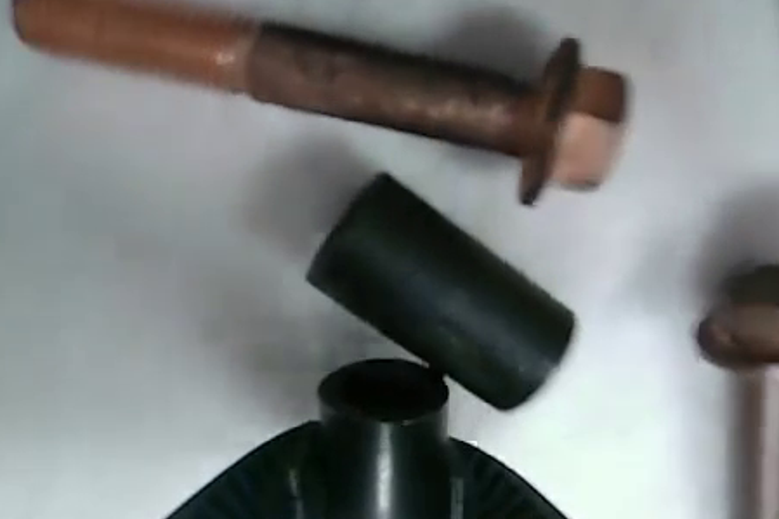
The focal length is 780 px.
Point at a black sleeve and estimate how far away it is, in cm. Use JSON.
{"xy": [386, 448], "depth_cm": 10.5}
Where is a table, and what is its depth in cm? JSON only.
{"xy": [49, 273], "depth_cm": 11.5}
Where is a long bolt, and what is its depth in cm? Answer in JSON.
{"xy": [306, 68], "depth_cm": 9.8}
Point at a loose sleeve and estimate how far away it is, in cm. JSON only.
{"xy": [439, 290], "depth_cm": 10.3}
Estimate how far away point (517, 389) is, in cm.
10.8
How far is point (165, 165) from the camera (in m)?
0.109
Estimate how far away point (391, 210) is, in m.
0.102
